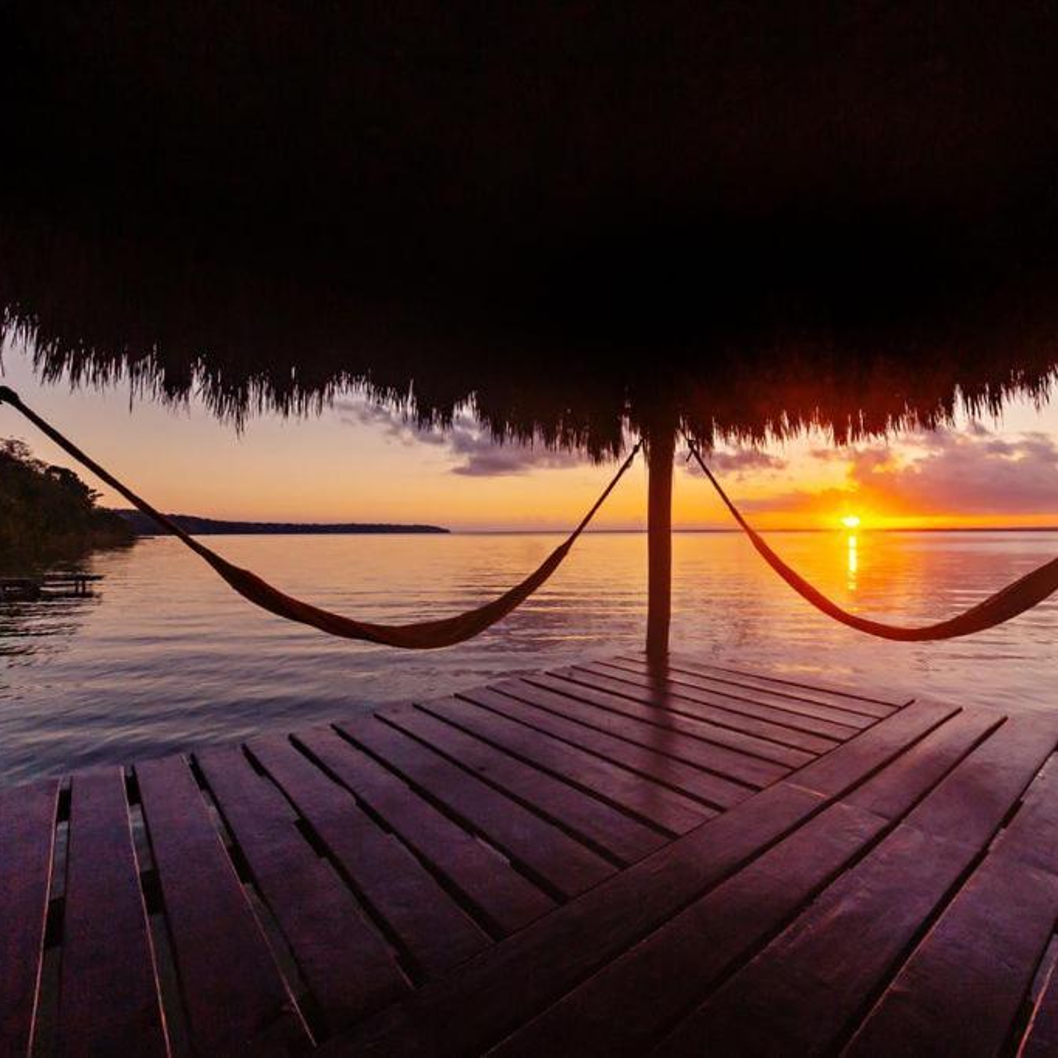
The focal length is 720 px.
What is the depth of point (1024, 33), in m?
2.15
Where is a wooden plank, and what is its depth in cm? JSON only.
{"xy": [578, 769], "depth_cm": 309.7}
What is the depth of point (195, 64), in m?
2.24
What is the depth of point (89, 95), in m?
2.31
